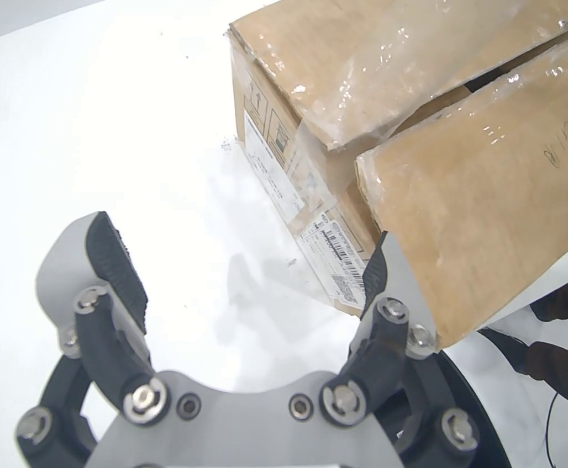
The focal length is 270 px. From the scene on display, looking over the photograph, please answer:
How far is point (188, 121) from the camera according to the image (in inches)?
12.52

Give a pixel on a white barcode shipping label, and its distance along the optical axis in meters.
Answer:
(340, 259), 0.219 meters

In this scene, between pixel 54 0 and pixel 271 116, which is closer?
pixel 271 116

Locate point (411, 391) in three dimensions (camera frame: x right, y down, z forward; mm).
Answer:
(37, 46, 82)

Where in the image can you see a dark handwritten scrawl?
(558, 150)

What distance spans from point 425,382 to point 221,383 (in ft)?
0.866

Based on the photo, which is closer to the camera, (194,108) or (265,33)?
(265,33)

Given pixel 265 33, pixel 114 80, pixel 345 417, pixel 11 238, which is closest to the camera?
pixel 345 417

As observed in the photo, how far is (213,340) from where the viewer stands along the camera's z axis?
29.3cm

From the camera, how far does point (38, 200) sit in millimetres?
275

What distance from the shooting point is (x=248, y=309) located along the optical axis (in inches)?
11.93

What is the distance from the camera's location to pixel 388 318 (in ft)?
0.282

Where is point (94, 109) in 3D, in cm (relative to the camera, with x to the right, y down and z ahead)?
(-24.5, -16.2, 29.9)

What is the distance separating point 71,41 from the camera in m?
0.303

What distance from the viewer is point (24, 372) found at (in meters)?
0.252

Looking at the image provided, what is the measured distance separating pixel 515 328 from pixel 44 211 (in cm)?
137.8

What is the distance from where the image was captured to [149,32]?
32.3 cm

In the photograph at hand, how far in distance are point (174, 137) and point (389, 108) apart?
256 mm

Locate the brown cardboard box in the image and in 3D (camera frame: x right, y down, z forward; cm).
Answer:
[290,92], at (0.5, -8.6, 15.8)

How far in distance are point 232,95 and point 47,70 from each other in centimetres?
26.0
